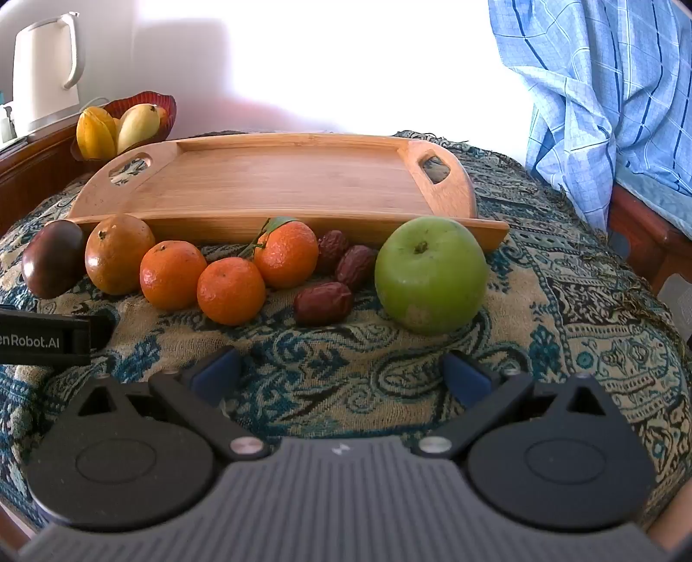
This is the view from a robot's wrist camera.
**Is the green apple too big across to fit between gripper fingers set to 10 cm?**
Nope.

**To get to the red bowl at [116, 108], must the green apple move right or left in the picture?**
Left.

**Which vertical direction in the image is the red bowl at [116, 108] from the green apple? Answer up or down.**
Up.

**To get to the green apple, which way along the depth axis does the red bowl at [116, 108] move, closer to the camera or farther from it?**
Closer.

